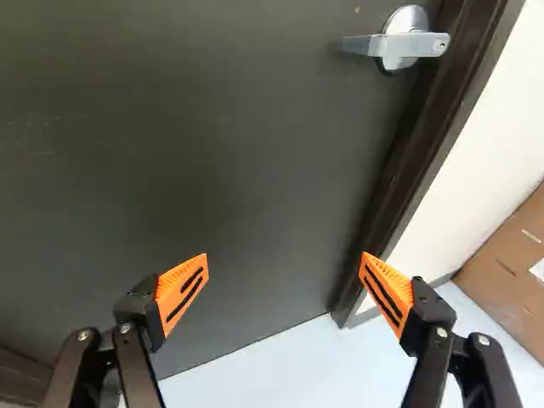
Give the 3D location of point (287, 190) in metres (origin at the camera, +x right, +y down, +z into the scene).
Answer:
(0.016, -0.045, 0.419)

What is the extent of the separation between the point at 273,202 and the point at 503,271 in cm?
113.0

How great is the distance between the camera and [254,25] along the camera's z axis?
246 mm

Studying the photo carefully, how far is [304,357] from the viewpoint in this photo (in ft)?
2.575

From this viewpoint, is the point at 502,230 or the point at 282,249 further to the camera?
the point at 502,230

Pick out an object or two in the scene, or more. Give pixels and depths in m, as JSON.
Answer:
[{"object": "silver handle", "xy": [411, 42], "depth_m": 0.249}]

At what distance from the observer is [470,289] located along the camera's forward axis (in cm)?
101.6

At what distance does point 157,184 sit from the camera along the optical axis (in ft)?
1.087

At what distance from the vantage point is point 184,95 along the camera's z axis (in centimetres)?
26.8

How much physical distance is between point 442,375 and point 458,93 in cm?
41.0

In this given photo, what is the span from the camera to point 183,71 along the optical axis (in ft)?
0.829

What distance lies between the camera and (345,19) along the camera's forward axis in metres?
0.272

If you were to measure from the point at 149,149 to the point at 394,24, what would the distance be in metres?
0.400

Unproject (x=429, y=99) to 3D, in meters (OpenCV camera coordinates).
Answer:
(0.265, -0.199, 0.353)

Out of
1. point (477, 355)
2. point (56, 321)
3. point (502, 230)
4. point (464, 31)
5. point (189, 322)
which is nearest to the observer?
point (477, 355)

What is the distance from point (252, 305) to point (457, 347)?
0.614 m

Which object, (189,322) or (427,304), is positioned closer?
(427,304)

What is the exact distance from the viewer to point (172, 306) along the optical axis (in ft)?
0.436
